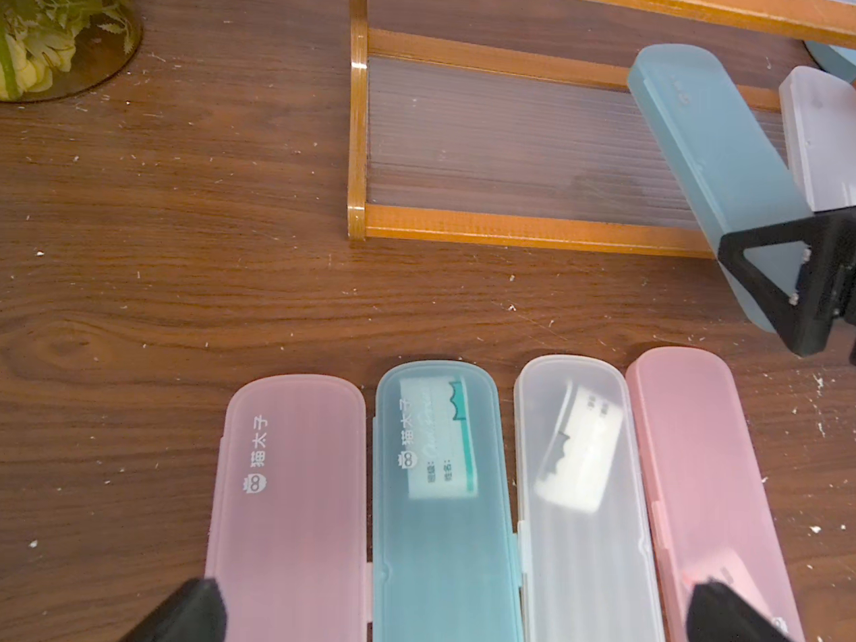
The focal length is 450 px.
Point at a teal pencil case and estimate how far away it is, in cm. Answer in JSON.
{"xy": [448, 617], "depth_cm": 22.9}
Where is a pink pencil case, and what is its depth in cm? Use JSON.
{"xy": [287, 533], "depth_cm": 22.9}
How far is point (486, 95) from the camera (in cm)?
39.6
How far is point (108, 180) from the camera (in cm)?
30.5
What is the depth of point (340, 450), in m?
0.250
